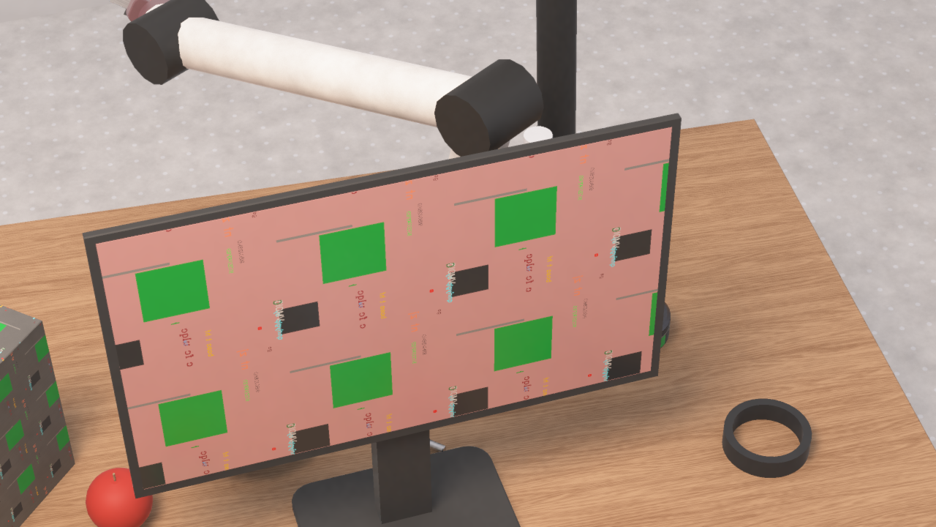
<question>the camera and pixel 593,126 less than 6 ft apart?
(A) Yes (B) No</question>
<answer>(B)</answer>
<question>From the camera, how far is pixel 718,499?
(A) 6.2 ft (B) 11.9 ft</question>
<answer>(A)</answer>
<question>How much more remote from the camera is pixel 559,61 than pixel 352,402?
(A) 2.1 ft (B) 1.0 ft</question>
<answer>(B)</answer>
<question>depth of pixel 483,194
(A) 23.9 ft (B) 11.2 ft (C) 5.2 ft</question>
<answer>(C)</answer>
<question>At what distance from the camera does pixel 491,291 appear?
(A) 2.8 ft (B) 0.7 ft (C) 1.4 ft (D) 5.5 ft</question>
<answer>(D)</answer>
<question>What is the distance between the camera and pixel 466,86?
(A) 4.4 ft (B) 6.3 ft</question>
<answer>(B)</answer>
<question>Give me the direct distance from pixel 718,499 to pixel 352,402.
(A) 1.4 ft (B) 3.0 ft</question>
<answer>(A)</answer>
